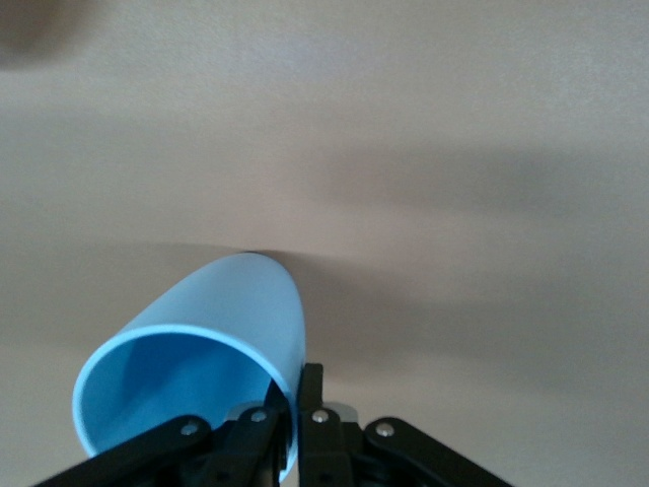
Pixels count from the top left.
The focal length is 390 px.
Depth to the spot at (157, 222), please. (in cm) 22.1 cm
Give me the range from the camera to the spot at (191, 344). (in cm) 20.4 cm
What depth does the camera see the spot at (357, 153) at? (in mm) 203 mm
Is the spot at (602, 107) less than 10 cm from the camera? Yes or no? No
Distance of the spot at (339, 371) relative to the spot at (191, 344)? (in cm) 9.5 cm
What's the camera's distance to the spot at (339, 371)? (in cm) 24.9 cm
